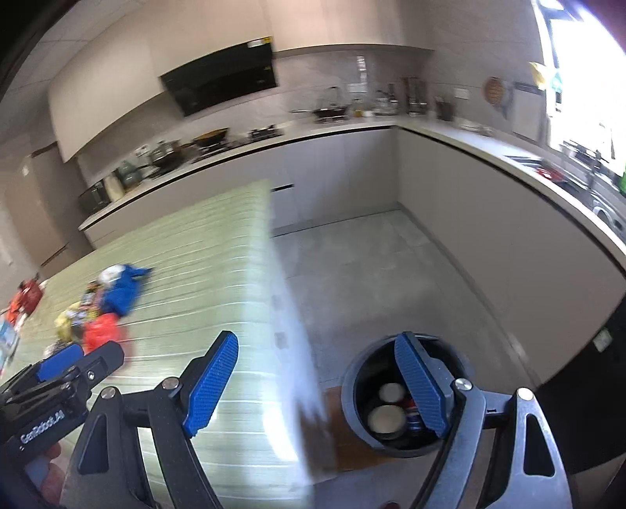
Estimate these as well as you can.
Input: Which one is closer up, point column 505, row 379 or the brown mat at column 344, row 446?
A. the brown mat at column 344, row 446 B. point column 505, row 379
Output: A. the brown mat at column 344, row 446
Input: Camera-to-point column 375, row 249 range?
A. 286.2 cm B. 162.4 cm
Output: B. 162.4 cm
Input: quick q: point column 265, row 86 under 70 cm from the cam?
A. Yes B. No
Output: B. No
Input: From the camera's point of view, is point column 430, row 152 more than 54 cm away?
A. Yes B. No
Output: A. Yes
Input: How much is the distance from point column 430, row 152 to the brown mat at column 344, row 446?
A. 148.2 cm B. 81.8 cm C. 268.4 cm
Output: A. 148.2 cm
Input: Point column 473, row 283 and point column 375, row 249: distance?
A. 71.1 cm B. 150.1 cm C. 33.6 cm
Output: A. 71.1 cm
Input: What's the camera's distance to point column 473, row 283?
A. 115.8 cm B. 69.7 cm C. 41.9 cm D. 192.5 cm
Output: A. 115.8 cm
